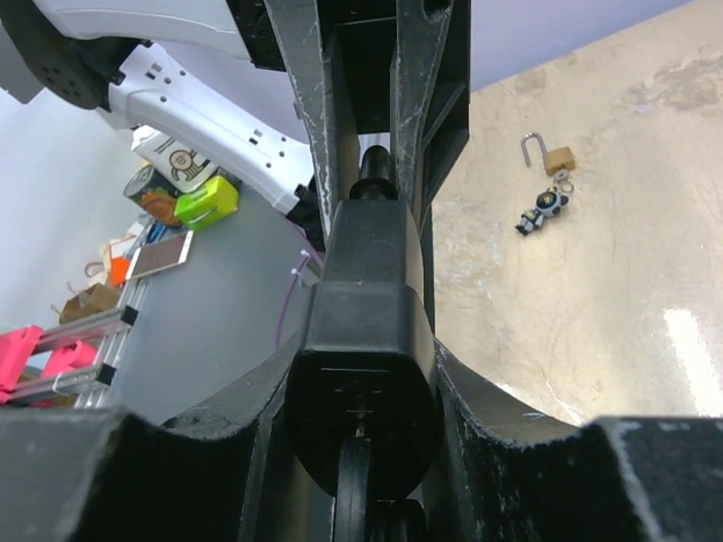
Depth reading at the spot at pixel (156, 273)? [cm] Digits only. 84.0
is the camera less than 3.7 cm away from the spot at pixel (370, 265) no
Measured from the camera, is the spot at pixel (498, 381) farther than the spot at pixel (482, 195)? no
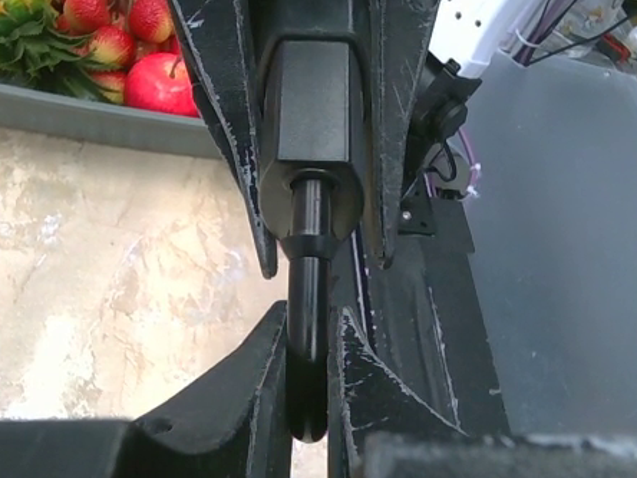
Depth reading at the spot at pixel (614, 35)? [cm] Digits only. 95.5
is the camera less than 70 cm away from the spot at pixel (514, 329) yes
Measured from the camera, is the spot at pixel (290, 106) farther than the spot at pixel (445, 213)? no
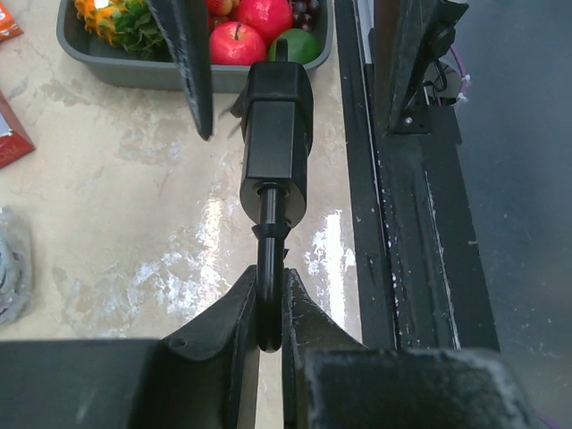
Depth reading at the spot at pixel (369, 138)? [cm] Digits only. 48.1
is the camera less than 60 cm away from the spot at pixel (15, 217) yes
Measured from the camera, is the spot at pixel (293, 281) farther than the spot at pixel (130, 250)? no
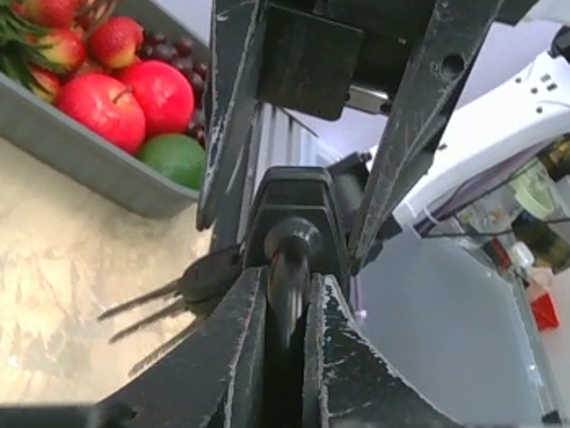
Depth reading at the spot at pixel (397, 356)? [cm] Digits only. 70.7
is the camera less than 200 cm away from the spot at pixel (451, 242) yes
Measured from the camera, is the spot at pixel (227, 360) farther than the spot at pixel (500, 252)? no
